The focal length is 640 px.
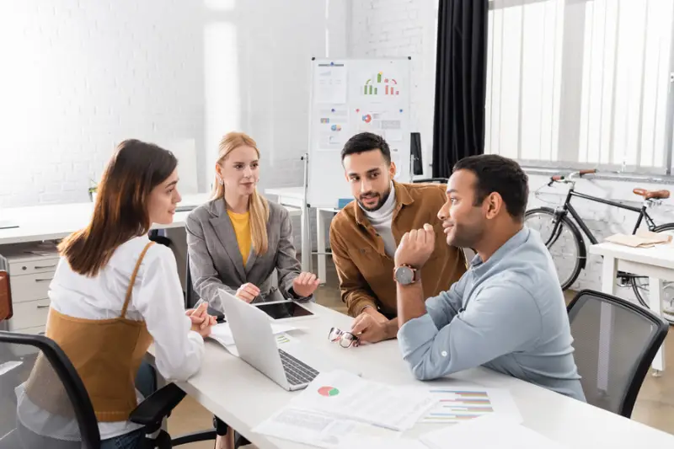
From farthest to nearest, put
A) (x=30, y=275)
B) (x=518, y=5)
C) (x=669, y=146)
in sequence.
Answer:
1. (x=518, y=5)
2. (x=669, y=146)
3. (x=30, y=275)

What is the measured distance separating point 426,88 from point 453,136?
2.19 ft

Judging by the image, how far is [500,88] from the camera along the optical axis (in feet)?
17.6

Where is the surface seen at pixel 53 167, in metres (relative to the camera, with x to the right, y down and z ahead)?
(-2.26, -0.46, 5.13)

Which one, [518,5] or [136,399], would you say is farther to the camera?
[518,5]

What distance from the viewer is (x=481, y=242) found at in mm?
1604

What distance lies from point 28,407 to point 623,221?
4245 mm

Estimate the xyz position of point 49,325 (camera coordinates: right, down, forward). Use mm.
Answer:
(-696, 245, 1555)

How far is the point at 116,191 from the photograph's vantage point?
158cm

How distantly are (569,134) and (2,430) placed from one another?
4.50m

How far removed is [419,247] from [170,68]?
15.0 ft

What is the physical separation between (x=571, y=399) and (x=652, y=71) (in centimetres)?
366

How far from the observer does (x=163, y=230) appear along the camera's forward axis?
12.4 feet

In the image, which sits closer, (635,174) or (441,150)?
(635,174)

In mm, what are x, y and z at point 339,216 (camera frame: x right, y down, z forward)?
(11, -31, 2396)

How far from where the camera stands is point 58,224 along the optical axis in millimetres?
3508

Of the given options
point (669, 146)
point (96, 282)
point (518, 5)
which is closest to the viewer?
point (96, 282)

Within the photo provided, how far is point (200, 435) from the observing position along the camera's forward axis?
249cm

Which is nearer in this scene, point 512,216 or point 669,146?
point 512,216

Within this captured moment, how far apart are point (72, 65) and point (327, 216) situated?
7.96ft

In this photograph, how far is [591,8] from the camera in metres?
4.65

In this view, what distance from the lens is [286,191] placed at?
558 centimetres

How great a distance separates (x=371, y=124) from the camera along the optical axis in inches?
173
